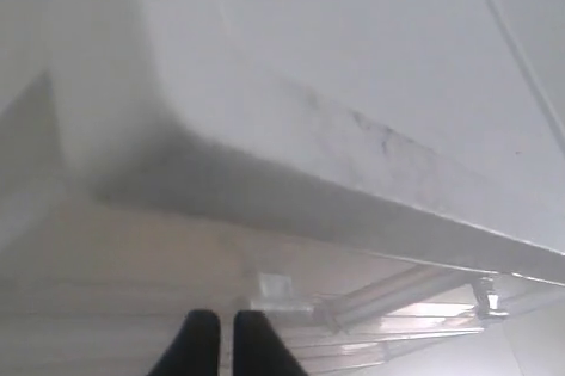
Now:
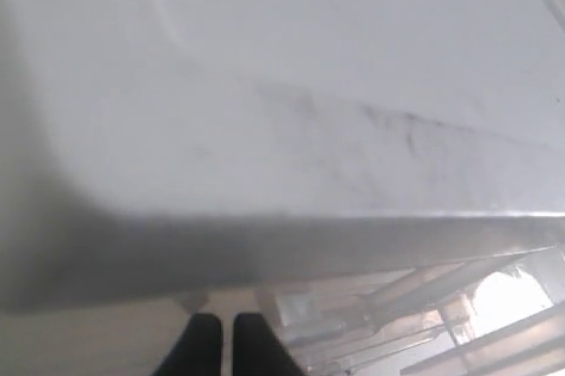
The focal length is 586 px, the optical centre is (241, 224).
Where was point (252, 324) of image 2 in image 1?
on the gripper
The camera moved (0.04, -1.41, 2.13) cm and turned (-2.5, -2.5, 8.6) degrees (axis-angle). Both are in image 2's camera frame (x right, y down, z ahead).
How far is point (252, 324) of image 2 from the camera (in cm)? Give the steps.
Same point in image 1: it moves with the camera, so can't triangulate
Estimated depth ≈ 10.9 cm
